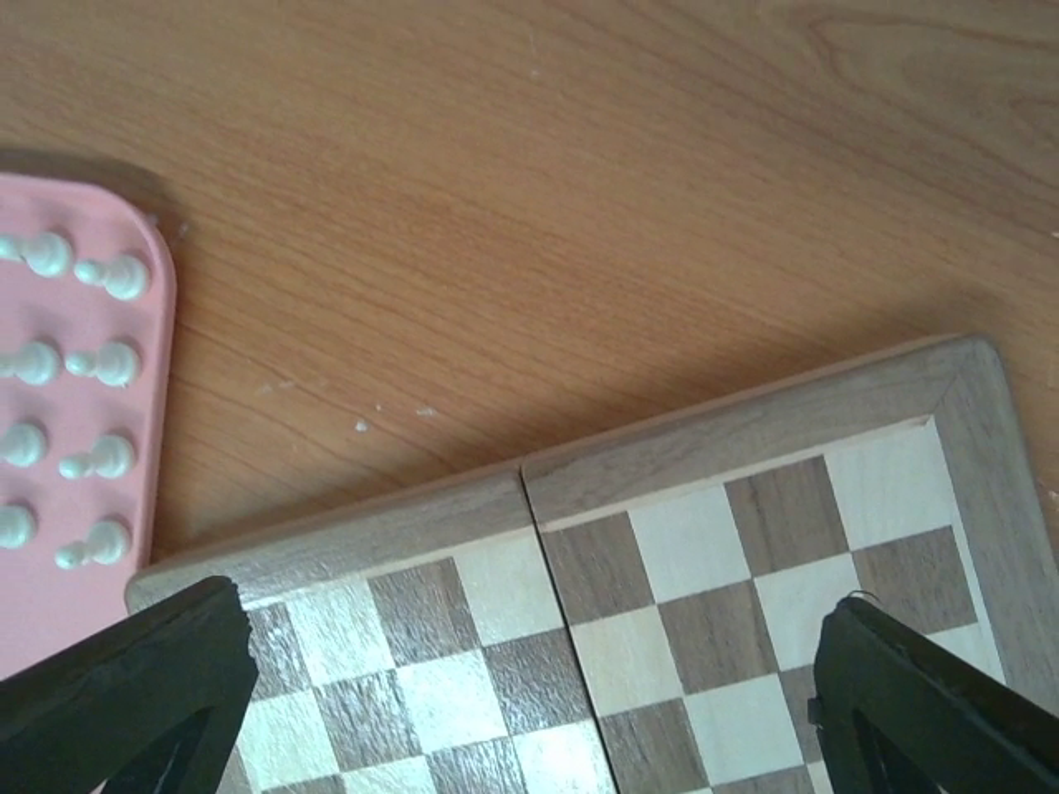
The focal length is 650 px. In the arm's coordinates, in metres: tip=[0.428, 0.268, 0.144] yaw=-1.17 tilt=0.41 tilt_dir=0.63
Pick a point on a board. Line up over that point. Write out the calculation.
Board: pixel (586, 616)
Spot straight below the gripper: (572, 488)
Gap right in the picture: about 0.005 m
Gap up in the picture: about -0.040 m
Picture right, in the arm's axes = (cos(yaw), sin(yaw)) = (cos(-1.17), sin(-1.17)) = (0.390, -0.921)
Picture up, in the arm's axes = (-sin(yaw), cos(yaw)) = (0.921, 0.390)
Move = gap right * picture right + gap up * picture up = 0.005 * (0.390, -0.921) + (-0.040) * (0.921, 0.390) = (-0.035, -0.020) m
Goal = tip + move = (0.428, 0.268) + (-0.035, -0.020) = (0.393, 0.248) m
Distance to move = sqrt((-0.035)^2 + (-0.020)^2) = 0.040 m
Lined up already (within 0.02 m)? 0.040 >= 0.02, so no
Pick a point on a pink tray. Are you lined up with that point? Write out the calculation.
Pink tray: pixel (53, 607)
Spot straight below the gripper: (572, 488)
Gap right in the picture: about -0.198 m
Gap up in the picture: about -0.055 m
Picture right, in the arm's axes = (cos(yaw), sin(yaw)) = (cos(-1.17), sin(-1.17)) = (0.390, -0.921)
Picture up, in the arm's axes = (-sin(yaw), cos(yaw)) = (0.921, 0.390)
Move = gap right * picture right + gap up * picture up = -0.198 * (0.390, -0.921) + (-0.055) * (0.921, 0.390) = (-0.128, 0.161) m
Goal = tip + move = (0.428, 0.268) + (-0.128, 0.161) = (0.300, 0.429) m
Distance to move = sqrt((-0.128)^2 + 0.161^2) = 0.206 m
Lined up (within 0.02 m)? 0.206 >= 0.02, so no
